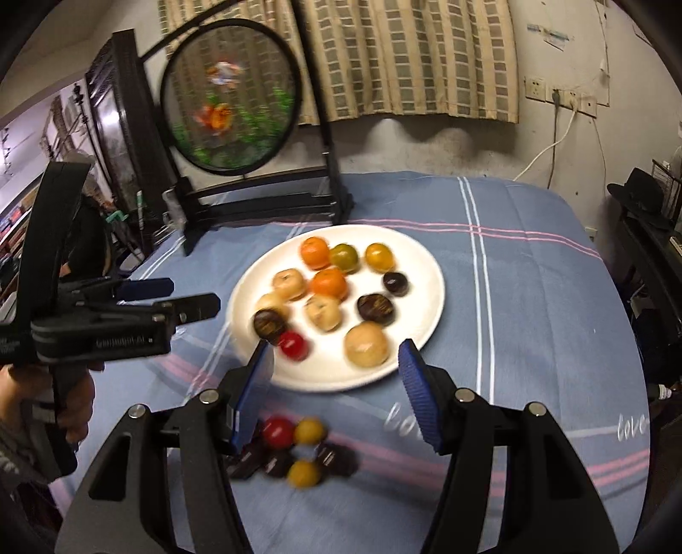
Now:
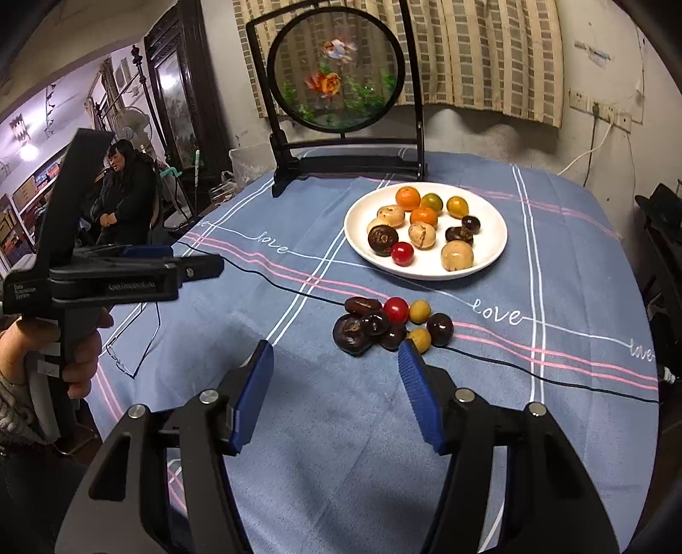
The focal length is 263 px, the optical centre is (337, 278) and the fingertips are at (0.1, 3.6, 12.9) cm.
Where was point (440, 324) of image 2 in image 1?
[325, 458]
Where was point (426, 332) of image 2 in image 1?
[310, 467]
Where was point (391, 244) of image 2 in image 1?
[279, 333]
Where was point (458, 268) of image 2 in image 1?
[365, 366]
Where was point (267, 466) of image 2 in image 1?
out of view
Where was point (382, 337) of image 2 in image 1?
[266, 461]
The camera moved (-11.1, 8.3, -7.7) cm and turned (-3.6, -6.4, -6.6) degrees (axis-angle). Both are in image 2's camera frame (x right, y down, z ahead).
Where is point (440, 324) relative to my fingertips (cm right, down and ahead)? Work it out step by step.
Same point in image 1: (325, 458)
Lens distortion: too large to triangulate
Depth by eye ≈ 25.7 cm
Right of the camera ≈ 10.7 cm
Down from the camera ≈ 4.8 cm
Offset = (right, down, depth) - fingertips = (10.7, 4.8, 25.7) - (0.1, 3.6, 12.9) = (10.6, 1.2, 12.8) cm
Would the fingertips close on that exact spot? no
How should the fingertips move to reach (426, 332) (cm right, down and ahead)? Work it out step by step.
Same point in image 1: (310, 467)
Lens distortion: too large to triangulate
Depth by eye ≈ 25.8 cm
Right of the camera ≈ 9.2 cm
Down from the camera ≈ 5.6 cm
Offset = (right, down, depth) - fingertips = (9.2, 5.6, 25.8) - (0.1, 3.6, 12.9) = (9.1, 2.0, 12.9) cm
Would the fingertips close on that exact spot? no
